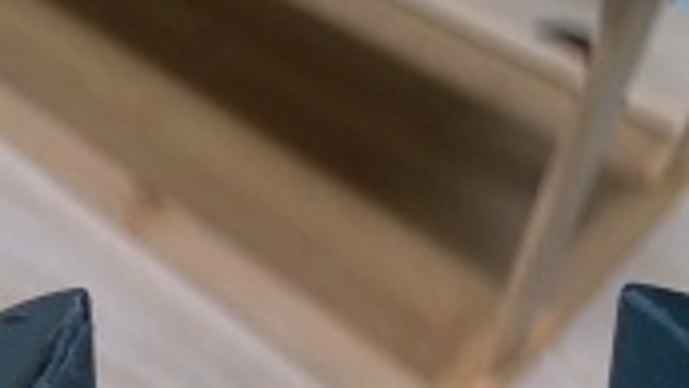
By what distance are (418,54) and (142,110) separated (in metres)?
0.139

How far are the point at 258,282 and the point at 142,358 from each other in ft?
0.175

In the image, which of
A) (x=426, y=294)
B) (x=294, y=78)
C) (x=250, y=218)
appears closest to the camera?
(x=426, y=294)

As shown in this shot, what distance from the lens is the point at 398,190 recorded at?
37.7 centimetres

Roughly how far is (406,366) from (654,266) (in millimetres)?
120

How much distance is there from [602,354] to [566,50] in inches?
7.04

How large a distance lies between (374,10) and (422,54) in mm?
42

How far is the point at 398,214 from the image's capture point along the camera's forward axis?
0.367 m

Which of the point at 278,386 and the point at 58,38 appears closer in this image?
the point at 278,386

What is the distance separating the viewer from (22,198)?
370mm

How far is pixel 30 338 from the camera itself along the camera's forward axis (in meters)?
0.083

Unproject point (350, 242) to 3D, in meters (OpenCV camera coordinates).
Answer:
(0.002, 0.020, 0.354)

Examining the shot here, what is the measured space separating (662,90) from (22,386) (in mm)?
414

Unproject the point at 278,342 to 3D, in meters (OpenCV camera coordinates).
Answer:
(-0.025, 0.055, 0.321)

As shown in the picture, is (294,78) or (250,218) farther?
(294,78)

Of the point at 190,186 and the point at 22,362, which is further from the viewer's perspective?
the point at 190,186

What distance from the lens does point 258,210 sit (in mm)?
364

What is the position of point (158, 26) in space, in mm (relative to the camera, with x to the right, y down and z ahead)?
(-96, -86, 451)

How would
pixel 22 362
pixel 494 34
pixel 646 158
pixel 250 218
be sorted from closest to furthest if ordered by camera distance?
pixel 22 362, pixel 250 218, pixel 646 158, pixel 494 34

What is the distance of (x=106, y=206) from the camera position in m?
0.360

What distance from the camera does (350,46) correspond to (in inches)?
17.54

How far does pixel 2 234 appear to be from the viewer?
1.166 feet

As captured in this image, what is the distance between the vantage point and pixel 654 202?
377 millimetres
